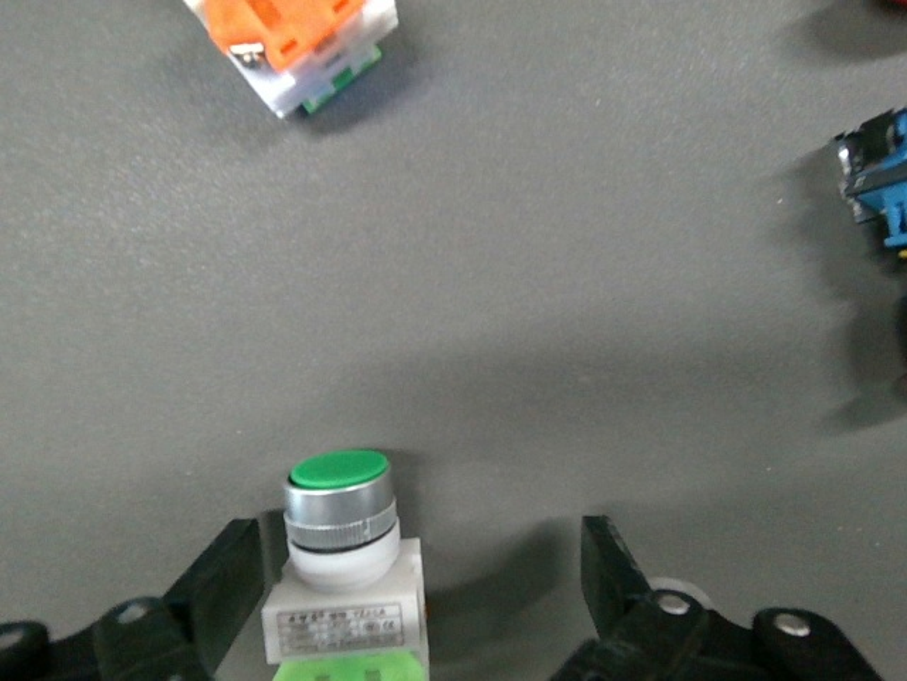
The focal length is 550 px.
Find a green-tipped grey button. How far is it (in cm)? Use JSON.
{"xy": [342, 504], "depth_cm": 13.2}
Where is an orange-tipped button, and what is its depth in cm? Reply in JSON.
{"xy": [291, 27], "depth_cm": 11.5}
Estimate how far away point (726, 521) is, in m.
0.16
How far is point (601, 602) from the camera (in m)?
0.13
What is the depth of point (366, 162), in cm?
14.5
